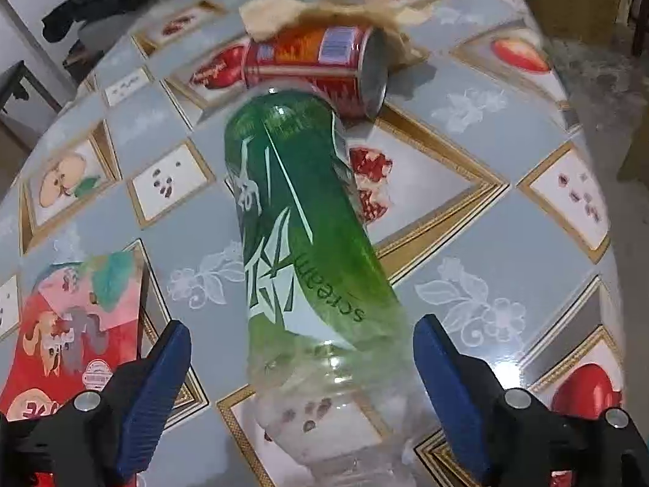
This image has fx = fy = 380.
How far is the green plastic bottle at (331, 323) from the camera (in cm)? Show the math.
Physical size ≈ 6.1 cm
Opposite edges: (248, 343), (403, 307)
Size in pixels = √((403 − 248)² + (343 − 307)²) = 159 px
Depth = focal length × physical size ÷ size in pixels = 380 × 6.1 ÷ 159 = 14.6 cm
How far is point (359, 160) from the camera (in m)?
0.242
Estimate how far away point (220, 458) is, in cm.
16.4
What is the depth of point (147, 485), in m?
0.161
